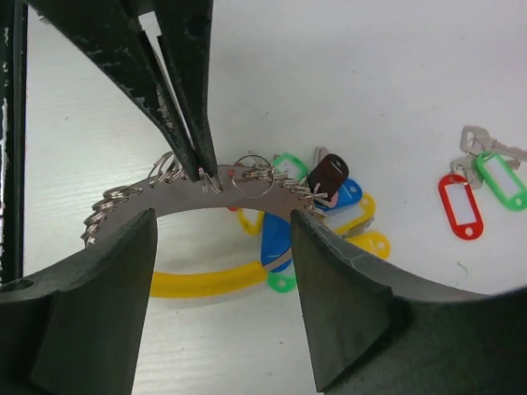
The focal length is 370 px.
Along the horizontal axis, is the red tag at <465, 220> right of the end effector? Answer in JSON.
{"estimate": true}

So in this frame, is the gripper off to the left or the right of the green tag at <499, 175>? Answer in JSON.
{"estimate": "left"}

